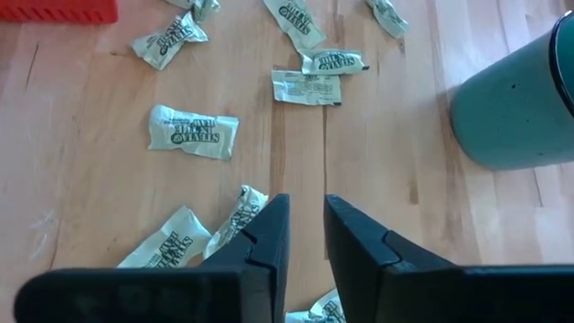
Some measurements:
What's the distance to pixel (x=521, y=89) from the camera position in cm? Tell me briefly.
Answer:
Looks like 21.2 centimetres.
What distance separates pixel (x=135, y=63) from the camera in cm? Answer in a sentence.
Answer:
That's 21.3 centimetres.
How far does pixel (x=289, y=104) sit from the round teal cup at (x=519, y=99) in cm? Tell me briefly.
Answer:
About 17.2 centimetres, straight-line.
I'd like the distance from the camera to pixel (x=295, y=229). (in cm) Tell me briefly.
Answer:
About 21.7 centimetres.
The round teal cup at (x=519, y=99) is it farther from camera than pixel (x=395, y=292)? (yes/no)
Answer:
Yes.
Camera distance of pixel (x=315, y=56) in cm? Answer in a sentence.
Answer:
Its depth is about 24.8 centimetres.
